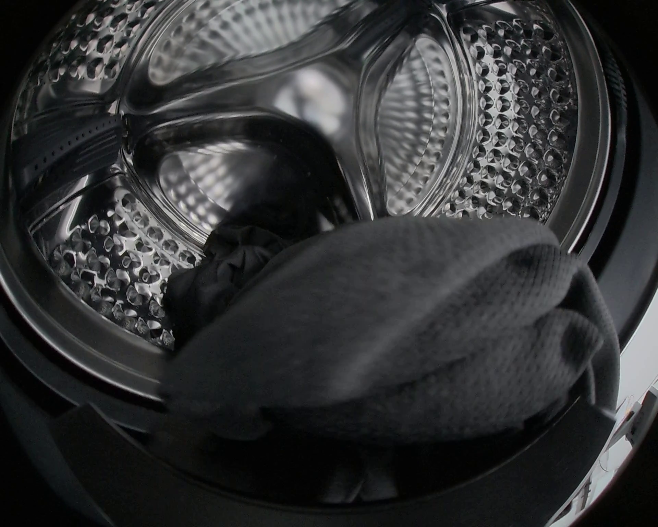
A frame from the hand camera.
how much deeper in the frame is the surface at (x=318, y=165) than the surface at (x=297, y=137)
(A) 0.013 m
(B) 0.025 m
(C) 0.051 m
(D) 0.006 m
B
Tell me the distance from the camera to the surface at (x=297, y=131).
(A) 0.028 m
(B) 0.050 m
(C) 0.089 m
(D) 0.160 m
D
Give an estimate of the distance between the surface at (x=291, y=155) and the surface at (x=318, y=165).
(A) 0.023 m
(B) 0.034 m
B
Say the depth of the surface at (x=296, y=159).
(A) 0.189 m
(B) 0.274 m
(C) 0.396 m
A
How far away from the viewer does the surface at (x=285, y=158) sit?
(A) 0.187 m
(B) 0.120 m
A
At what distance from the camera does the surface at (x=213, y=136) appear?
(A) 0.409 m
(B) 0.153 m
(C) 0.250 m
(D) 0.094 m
B
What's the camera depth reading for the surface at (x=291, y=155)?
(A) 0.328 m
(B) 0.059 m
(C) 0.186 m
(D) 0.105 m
C
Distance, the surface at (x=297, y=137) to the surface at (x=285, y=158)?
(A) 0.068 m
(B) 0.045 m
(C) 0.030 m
C
